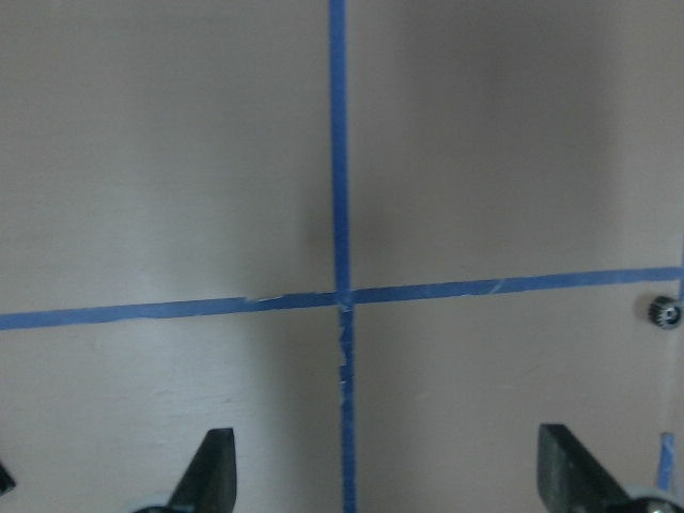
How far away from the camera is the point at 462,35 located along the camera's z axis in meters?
0.303

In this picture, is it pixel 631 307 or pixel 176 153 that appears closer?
pixel 176 153

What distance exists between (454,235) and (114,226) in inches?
8.36

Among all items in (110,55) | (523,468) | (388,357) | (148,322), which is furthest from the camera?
(523,468)

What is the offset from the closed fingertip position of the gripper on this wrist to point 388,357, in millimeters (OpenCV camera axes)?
(16, 10, 171)

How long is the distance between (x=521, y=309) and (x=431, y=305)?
0.206 feet

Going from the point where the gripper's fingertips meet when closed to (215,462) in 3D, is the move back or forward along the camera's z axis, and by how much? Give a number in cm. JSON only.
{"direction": "back", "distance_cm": 3.5}

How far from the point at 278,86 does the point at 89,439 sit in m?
0.255

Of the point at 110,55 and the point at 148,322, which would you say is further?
the point at 148,322

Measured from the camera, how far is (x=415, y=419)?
0.341 m

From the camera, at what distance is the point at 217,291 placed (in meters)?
0.312

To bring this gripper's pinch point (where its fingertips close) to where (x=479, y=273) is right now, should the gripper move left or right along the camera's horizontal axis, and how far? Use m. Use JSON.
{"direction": "right", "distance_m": 0.076}

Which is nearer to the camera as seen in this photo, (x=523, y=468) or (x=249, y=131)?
(x=249, y=131)

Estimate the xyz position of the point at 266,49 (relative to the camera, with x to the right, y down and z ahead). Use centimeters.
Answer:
(-4.7, -12.2, 29.2)

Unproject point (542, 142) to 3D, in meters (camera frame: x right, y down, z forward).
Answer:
(0.126, -0.073, 0.319)

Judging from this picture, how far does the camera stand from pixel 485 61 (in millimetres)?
307

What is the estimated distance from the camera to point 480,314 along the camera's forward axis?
13.12 inches

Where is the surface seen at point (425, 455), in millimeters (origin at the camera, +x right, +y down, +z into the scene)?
(55, 140, 346)

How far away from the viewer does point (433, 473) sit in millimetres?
349

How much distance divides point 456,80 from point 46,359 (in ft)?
1.015

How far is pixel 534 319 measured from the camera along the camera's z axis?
338mm

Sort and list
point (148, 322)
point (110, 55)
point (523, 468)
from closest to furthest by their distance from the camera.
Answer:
point (110, 55) → point (148, 322) → point (523, 468)

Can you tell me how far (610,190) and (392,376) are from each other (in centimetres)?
19.1

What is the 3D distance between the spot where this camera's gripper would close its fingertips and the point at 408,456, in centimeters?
20.4

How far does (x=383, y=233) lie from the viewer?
31.7cm

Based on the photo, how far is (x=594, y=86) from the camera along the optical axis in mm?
316

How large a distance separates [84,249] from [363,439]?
218 mm
